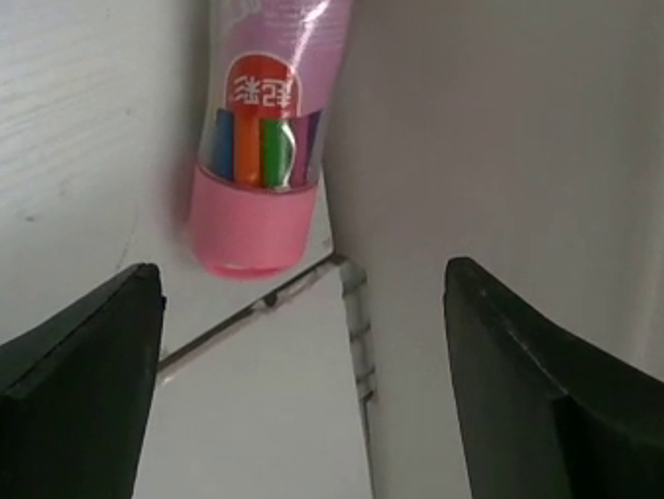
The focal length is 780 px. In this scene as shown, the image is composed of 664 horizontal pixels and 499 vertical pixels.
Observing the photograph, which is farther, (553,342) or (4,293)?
(4,293)

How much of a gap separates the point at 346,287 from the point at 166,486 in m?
0.114

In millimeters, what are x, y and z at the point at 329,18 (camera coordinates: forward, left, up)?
(238, 1, 72)

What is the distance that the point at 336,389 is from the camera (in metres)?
0.384

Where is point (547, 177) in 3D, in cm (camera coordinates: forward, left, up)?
(25.2, -7.0, 2.3)

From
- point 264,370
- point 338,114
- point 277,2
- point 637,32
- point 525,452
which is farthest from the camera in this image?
point 264,370

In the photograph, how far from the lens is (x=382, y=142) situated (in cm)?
30.5

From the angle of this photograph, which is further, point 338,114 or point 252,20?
point 338,114

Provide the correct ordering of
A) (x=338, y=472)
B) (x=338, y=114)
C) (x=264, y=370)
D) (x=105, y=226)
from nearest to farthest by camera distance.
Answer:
1. (x=105, y=226)
2. (x=338, y=114)
3. (x=264, y=370)
4. (x=338, y=472)

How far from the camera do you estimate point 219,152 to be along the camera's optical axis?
0.824ft

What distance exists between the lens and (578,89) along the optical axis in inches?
8.88

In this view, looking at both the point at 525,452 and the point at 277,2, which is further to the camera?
the point at 277,2

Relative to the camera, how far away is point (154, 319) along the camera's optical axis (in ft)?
0.465

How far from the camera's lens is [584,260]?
0.846ft

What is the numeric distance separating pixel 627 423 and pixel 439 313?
0.856 ft

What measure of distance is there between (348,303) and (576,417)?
0.945 ft

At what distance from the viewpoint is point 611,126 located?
0.224 m

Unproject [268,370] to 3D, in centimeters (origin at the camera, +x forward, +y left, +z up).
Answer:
(34.3, 2.8, -5.2)

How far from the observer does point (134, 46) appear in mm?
241

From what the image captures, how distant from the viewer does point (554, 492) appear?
0.260 feet

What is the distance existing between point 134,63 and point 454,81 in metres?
0.106

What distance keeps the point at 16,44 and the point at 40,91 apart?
16mm

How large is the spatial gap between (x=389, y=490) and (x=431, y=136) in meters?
0.241
